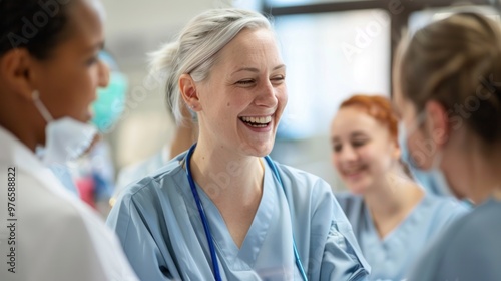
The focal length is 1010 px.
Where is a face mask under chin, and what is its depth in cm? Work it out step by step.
Position in the image: (62, 136)
Opposite edges: (33, 92), (79, 156)
Span in pixels = √((79 - 33)² + (156 - 92)²) = 79 px
True span ≈ 11.0 cm
Depth = focal length × true span / span in pixels = 1010 × 11.0 / 79 = 140.6 cm
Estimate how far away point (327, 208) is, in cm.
160.3
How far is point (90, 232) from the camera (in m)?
1.266
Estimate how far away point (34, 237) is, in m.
1.263
